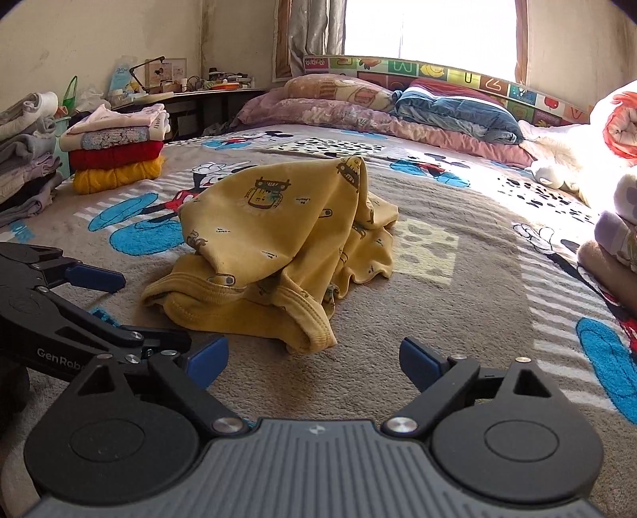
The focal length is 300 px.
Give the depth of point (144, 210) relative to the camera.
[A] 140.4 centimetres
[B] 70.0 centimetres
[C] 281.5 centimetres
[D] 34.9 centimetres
[D] 34.9 centimetres

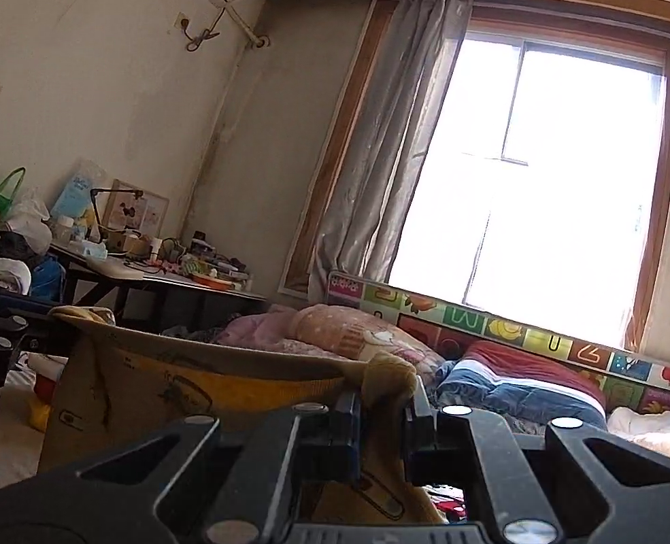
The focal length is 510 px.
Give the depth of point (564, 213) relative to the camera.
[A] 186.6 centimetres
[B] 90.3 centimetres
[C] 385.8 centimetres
[A] 186.6 centimetres

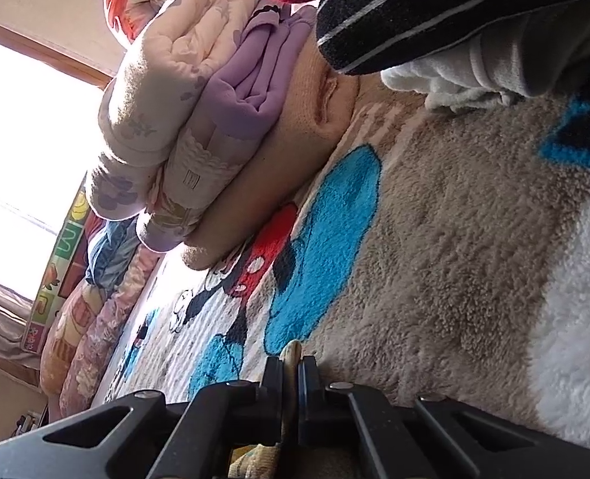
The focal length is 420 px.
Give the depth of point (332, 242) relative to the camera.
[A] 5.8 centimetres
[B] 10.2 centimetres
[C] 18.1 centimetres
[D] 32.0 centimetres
[C] 18.1 centimetres

